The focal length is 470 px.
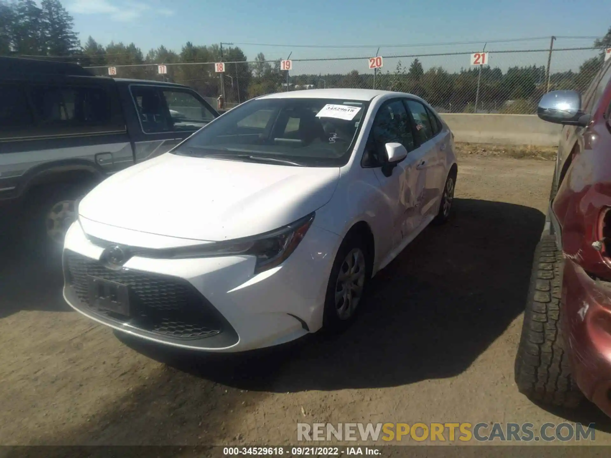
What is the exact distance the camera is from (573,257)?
80.7 inches

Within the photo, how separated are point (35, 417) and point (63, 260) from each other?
38.4 inches

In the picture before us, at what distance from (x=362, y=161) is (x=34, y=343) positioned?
8.69 ft

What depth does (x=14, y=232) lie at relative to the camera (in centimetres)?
420

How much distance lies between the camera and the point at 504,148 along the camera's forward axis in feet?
37.5

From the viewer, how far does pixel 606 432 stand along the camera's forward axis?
2406 mm

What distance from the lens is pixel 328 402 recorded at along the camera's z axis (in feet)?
8.63

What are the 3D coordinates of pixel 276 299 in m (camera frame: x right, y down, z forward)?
(-0.16, 0.39, 2.57)

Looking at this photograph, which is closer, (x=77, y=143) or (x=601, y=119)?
(x=601, y=119)

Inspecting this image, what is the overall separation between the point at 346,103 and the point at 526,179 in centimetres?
565

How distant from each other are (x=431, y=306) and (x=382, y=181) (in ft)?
3.51

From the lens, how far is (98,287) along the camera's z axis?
275 cm

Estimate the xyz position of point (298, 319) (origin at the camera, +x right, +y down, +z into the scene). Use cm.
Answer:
(-4, 53, 272)

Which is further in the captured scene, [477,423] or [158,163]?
[158,163]

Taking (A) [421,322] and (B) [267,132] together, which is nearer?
(A) [421,322]

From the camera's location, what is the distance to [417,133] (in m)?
4.52

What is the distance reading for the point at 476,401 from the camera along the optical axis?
2.63 m

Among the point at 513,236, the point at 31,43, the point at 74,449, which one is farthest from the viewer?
the point at 31,43

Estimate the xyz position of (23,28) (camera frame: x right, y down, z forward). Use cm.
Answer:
(-1679, -1196, 2772)

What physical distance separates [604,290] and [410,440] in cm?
119

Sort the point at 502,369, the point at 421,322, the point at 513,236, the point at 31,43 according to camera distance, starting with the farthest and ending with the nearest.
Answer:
the point at 31,43
the point at 513,236
the point at 421,322
the point at 502,369

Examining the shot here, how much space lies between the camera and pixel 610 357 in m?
1.80

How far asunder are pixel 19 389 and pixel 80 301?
60 cm
